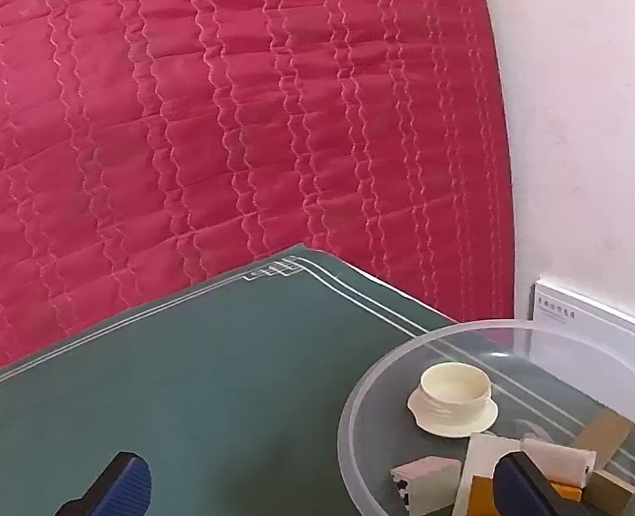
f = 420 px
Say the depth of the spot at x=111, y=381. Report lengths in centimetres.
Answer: 38.3 cm.
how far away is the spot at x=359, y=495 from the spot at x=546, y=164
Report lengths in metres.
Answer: 0.807 m.
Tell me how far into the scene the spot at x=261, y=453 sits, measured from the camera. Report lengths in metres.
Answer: 0.271 m.
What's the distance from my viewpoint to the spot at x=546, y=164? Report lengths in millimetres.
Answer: 770 mm.
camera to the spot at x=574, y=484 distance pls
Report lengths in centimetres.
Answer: 16.7 cm.
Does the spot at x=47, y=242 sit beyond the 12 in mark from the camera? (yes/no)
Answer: Yes.
